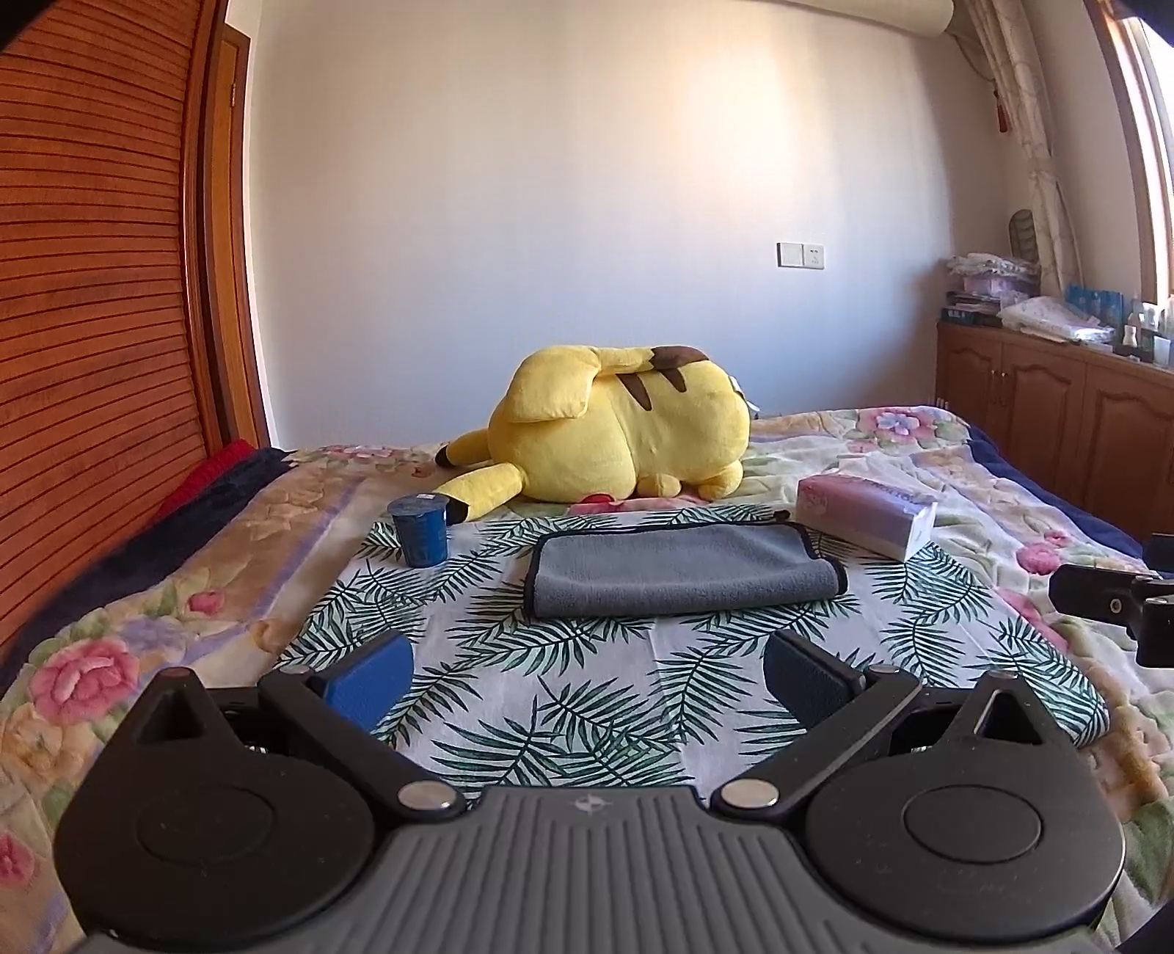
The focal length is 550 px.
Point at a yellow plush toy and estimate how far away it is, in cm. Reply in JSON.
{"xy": [624, 434], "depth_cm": 75.5}
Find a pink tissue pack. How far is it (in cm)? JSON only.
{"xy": [870, 514], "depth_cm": 53.6}
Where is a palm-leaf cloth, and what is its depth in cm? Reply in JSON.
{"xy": [588, 705], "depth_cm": 35.8}
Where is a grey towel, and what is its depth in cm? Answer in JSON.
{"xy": [679, 569], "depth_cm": 51.5}
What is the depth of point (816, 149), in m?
1.435
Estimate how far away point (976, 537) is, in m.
0.586
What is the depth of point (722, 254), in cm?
158.6
